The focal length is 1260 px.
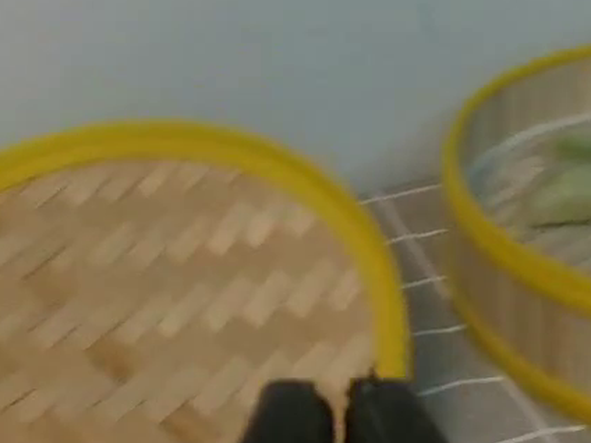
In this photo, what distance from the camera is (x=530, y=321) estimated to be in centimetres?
52.4

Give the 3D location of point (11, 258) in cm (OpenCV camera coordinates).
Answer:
(-12.9, 1.7, 57.7)

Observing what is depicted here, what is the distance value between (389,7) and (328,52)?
0.039m

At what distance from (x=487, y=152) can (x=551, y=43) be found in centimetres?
9.1

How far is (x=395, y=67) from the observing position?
0.670 meters

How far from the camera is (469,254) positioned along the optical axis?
0.552 meters

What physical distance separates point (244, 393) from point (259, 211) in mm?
92

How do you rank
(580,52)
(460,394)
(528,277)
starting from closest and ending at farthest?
(528,277)
(460,394)
(580,52)

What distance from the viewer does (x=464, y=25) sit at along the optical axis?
66.9cm

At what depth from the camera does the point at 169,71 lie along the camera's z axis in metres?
0.631

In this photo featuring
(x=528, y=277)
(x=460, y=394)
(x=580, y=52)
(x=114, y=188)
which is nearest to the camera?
(x=528, y=277)

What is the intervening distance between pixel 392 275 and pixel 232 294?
75 millimetres

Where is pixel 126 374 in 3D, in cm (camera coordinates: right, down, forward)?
(-7.2, 6.4, 53.7)

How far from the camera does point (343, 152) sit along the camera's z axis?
0.688 m

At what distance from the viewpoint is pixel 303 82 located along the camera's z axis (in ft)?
2.158

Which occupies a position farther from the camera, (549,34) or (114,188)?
(549,34)

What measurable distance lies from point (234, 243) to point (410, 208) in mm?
150

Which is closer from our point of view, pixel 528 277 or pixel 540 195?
pixel 528 277

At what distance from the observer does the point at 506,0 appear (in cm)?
66.9

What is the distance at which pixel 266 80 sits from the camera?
2.135ft

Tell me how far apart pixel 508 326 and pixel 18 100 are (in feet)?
0.852

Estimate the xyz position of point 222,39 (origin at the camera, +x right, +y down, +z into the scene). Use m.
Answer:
(-0.037, -0.092, 0.631)
